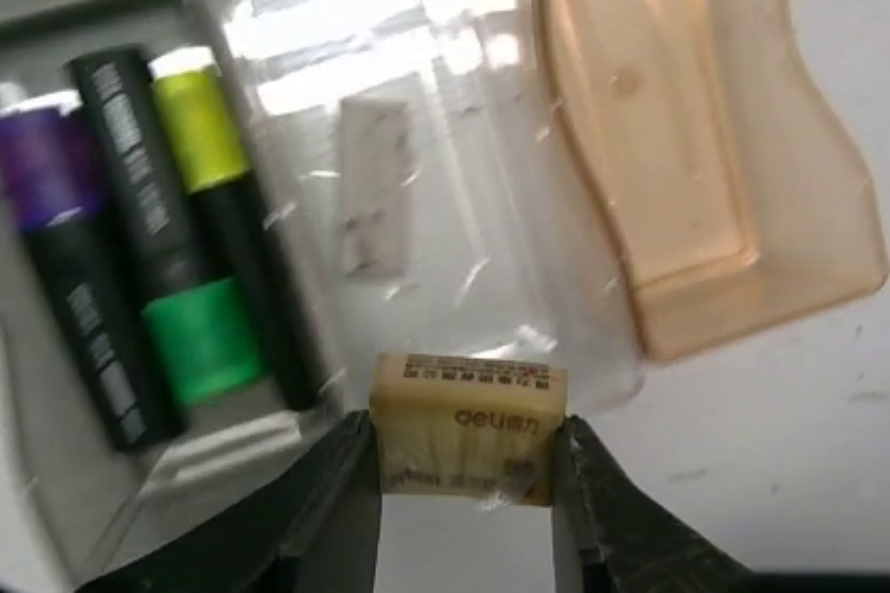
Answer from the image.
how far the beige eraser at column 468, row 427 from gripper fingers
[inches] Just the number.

0.4

